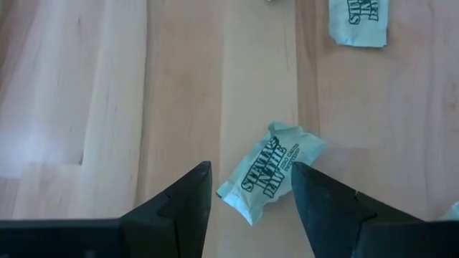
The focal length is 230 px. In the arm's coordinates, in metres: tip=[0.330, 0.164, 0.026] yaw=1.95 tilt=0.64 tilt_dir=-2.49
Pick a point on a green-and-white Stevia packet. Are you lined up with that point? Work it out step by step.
Green-and-white Stevia packet: pixel (259, 183)
Where the gripper would land, going straight down: (255, 173)
Offset right in the picture ≈ 0.002 m
Offset up in the picture ≈ -0.004 m
Picture right, in the arm's axes = (cos(yaw), sin(yaw)) = (cos(1.95), sin(1.95)) = (-0.370, 0.929)
Picture up, in the arm's axes = (-sin(yaw), cos(yaw)) = (-0.929, -0.370)
Move = offset right · picture right + offset up · picture up = 0.002 · (-0.370, 0.929) + (-0.004) · (-0.929, -0.370) = (0.003, 0.003) m
Target = tip + move = (0.330, 0.164) + (0.003, 0.003) = (0.333, 0.167) m
Distance to move = √(0.003² + 0.003²) = 0.004 m
Lined up (within 0.02 m)? 0.004 < 0.02, so yes
